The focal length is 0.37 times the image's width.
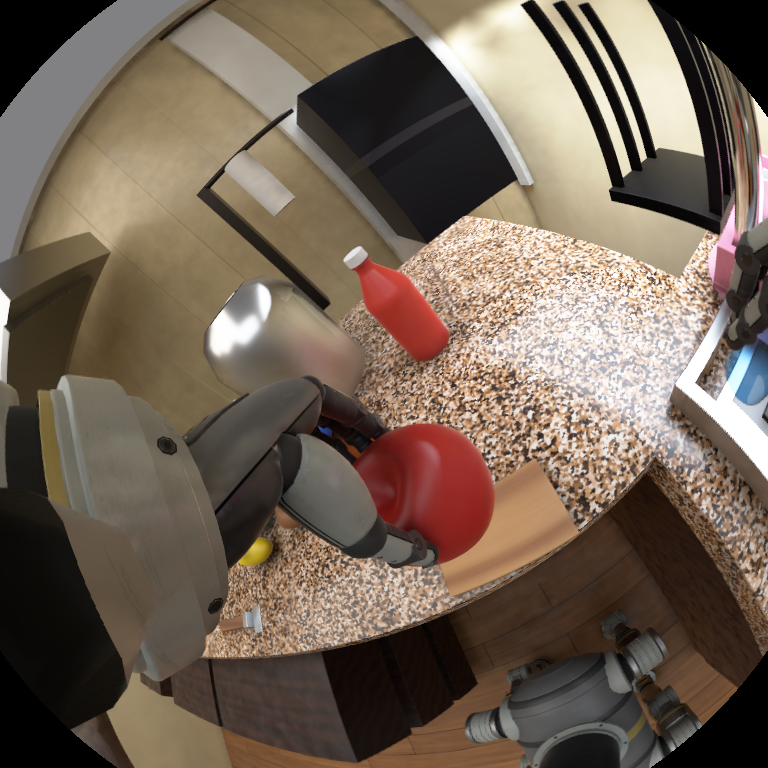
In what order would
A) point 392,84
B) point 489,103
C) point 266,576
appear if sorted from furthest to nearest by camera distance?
point 489,103 > point 392,84 > point 266,576

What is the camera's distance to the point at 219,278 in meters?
1.127

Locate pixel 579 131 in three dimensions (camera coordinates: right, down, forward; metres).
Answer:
(0.787, -1.017, 0.601)

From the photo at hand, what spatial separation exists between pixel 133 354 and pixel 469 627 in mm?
2142

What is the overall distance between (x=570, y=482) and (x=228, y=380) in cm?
54.9

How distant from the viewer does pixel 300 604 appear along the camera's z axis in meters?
0.347

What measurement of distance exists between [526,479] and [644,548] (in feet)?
2.593

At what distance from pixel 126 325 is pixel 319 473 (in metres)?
1.715

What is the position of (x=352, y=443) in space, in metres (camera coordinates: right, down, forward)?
(-0.020, 0.038, 0.176)

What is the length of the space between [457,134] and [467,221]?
389 mm

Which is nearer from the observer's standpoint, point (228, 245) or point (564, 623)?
point (564, 623)

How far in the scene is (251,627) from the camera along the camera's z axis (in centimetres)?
35.4

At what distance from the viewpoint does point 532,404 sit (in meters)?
0.320

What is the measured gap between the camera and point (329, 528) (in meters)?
0.074

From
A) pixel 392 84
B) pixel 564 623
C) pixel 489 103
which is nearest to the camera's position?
pixel 392 84

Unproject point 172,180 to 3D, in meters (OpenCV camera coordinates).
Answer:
(-0.953, -0.917, 0.774)

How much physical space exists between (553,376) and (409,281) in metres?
0.249

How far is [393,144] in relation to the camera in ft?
2.209

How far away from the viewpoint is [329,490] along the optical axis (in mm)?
73

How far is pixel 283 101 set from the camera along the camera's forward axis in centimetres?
67.7

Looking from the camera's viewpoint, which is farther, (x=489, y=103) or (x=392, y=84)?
(x=489, y=103)

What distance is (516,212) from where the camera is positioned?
4.366 feet

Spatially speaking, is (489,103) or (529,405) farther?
(489,103)
